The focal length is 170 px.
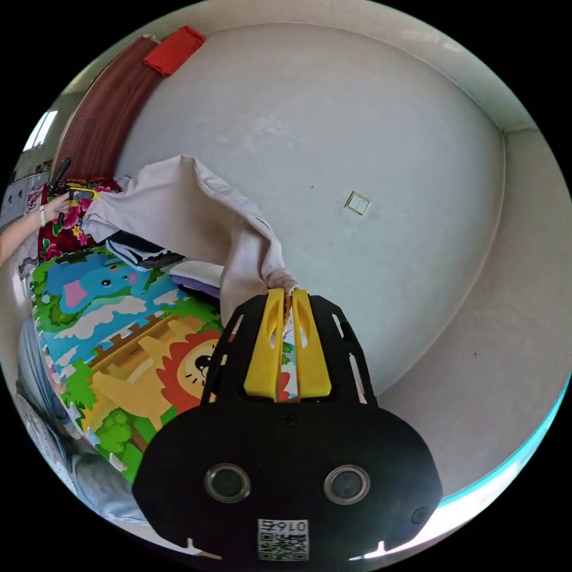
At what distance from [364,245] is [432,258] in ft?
2.128

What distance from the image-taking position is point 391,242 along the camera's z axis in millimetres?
1086

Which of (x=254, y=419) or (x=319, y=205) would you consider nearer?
(x=254, y=419)

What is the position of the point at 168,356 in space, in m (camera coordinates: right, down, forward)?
(-0.459, 0.245, 0.519)

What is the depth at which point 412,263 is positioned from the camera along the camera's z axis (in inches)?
43.78

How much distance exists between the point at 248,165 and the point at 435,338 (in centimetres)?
227.9

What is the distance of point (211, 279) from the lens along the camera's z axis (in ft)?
2.960

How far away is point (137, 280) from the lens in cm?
74.7

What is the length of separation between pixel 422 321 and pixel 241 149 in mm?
2097

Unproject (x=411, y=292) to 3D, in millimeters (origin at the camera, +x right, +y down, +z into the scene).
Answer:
(1038, 2, 1188)

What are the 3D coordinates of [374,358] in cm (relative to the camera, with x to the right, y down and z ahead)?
(85.7, 65.6, 145.9)

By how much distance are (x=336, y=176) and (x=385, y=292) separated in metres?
0.947

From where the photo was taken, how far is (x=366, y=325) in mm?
1343

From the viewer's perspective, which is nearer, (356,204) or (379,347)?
(356,204)

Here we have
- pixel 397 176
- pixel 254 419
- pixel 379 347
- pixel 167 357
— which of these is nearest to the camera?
pixel 254 419

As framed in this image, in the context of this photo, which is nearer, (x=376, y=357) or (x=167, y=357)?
(x=167, y=357)

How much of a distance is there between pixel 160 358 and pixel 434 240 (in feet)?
6.135

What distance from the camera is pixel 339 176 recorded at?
97.0cm

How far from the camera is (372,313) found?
1296 millimetres

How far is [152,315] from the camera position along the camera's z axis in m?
0.632

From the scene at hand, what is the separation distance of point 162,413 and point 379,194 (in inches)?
63.16

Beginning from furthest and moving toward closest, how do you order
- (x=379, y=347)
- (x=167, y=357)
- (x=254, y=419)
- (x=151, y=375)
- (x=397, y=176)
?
(x=379, y=347) > (x=397, y=176) > (x=167, y=357) > (x=151, y=375) > (x=254, y=419)

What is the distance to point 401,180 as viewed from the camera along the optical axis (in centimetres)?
91.1
